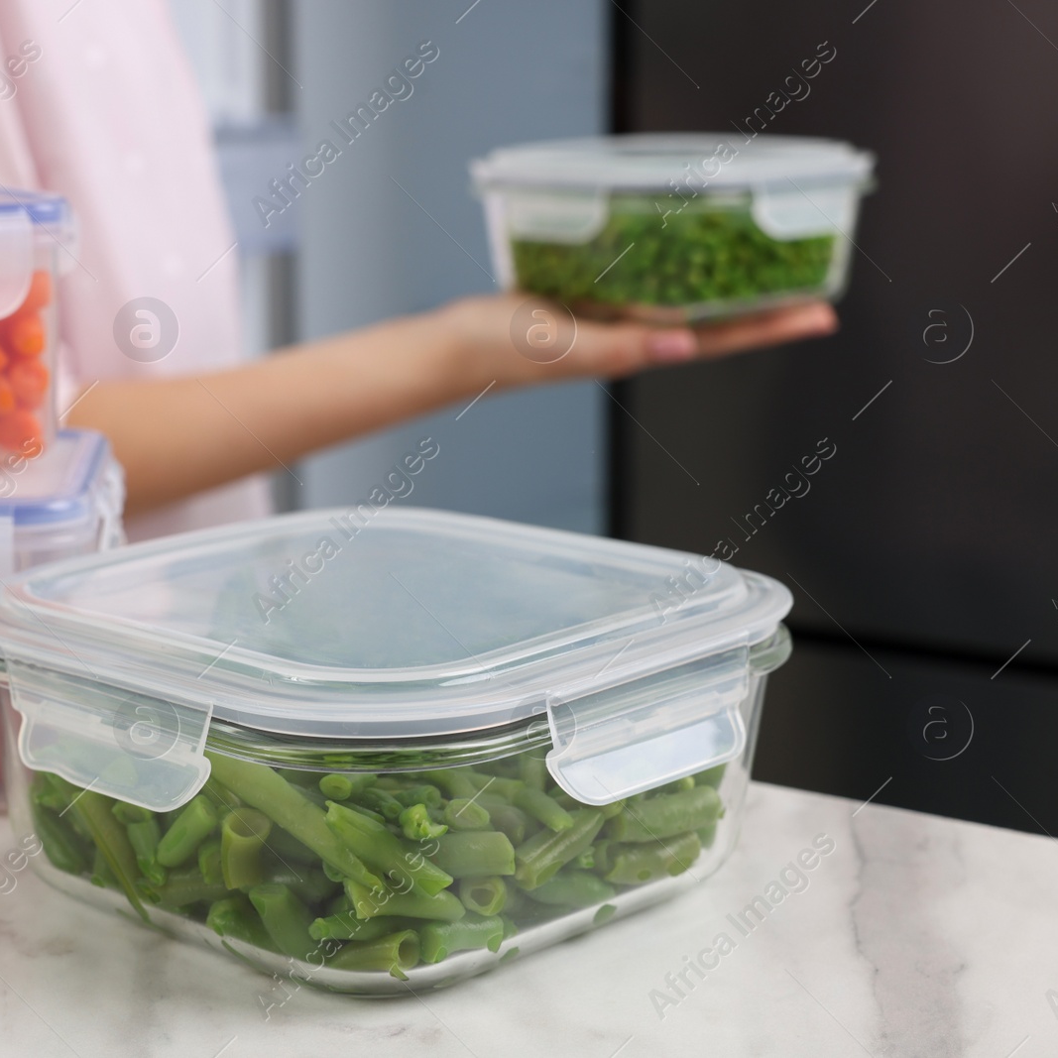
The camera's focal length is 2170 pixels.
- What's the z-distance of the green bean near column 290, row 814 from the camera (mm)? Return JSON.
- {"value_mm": 513}
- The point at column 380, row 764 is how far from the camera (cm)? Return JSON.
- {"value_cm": 50.8}
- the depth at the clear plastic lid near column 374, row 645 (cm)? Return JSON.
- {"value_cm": 54.5}
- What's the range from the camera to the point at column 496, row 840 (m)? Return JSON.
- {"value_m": 0.516}
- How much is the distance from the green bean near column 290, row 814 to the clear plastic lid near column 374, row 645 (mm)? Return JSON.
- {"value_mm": 54}
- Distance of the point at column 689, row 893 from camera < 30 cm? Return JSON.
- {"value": false}
